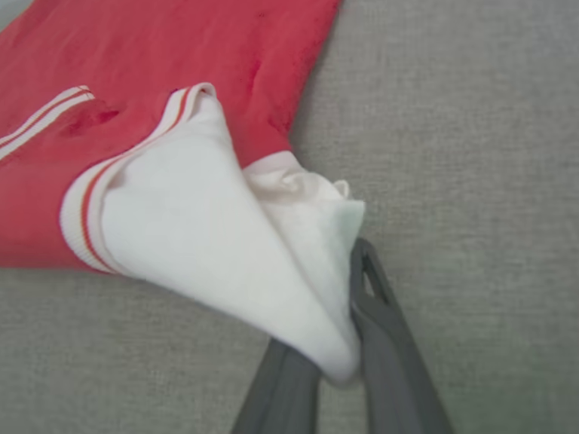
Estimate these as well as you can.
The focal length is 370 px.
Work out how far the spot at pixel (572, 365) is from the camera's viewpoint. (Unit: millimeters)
approx. 99 millimeters
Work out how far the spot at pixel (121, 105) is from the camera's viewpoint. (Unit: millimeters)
approx. 213 millimeters
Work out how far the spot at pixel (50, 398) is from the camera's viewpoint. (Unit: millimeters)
approx. 154 millimeters
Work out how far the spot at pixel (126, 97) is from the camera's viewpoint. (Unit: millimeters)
approx. 219 millimeters
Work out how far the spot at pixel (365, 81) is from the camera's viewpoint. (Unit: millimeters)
approx. 170 millimeters
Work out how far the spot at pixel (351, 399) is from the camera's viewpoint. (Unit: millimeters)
approx. 117 millimeters
